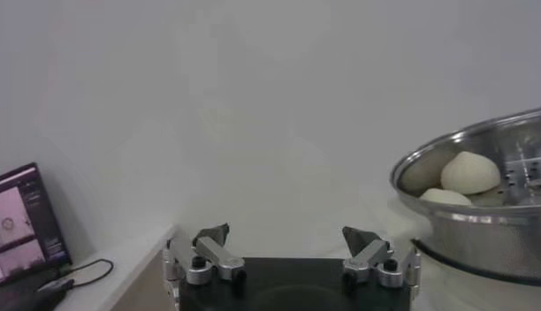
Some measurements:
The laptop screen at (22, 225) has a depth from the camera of 71.9cm.
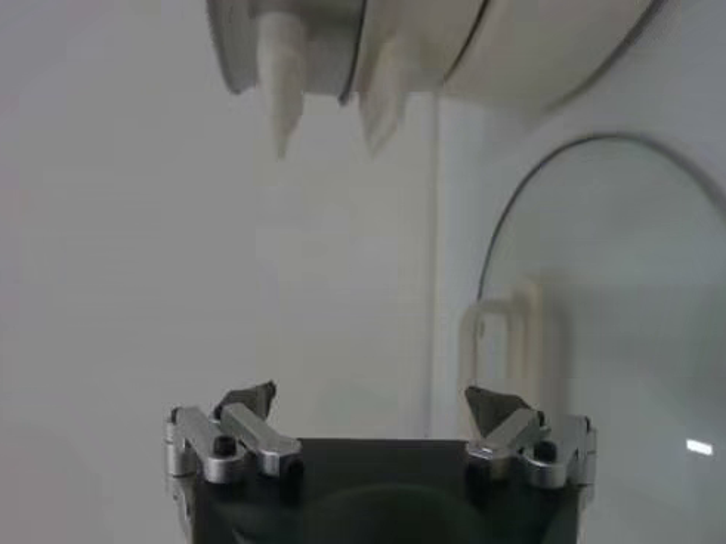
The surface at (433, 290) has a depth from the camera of 57.8cm.
